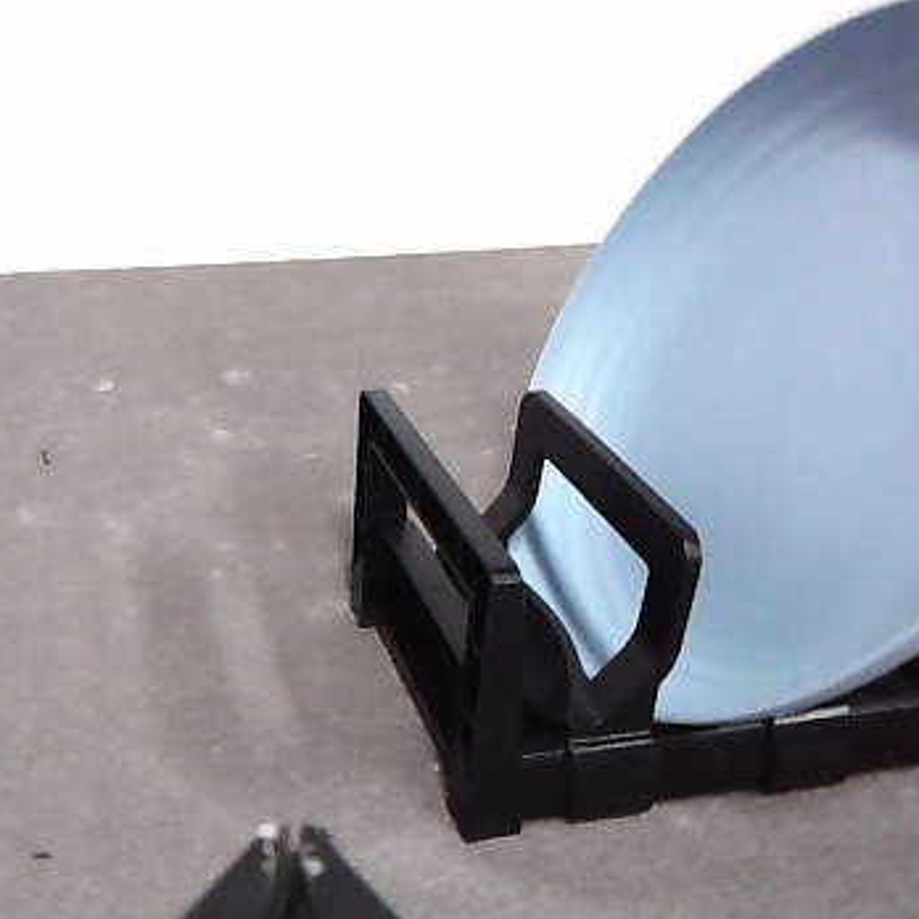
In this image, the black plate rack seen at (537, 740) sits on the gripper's right.
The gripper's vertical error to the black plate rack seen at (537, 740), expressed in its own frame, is 2.6 in down.
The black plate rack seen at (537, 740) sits 12.2 in from the camera.
